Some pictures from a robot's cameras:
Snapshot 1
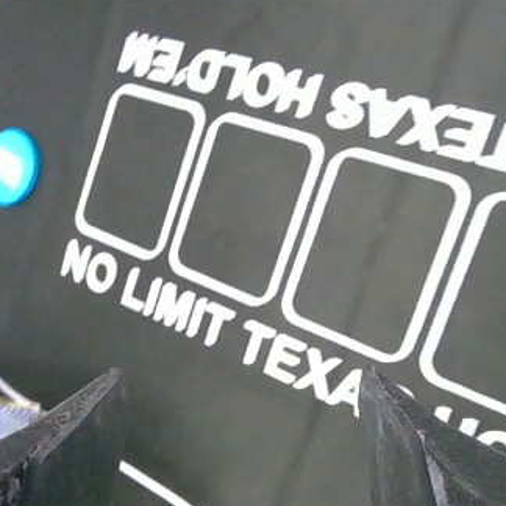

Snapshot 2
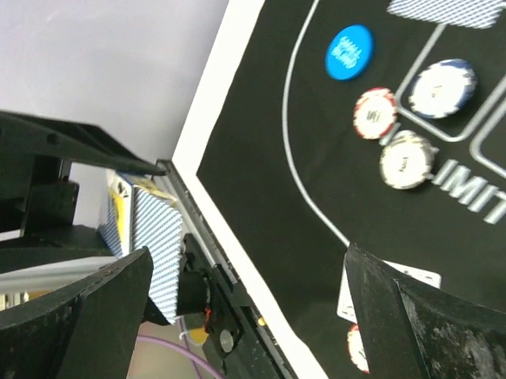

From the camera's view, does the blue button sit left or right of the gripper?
right
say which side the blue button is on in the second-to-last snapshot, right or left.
left
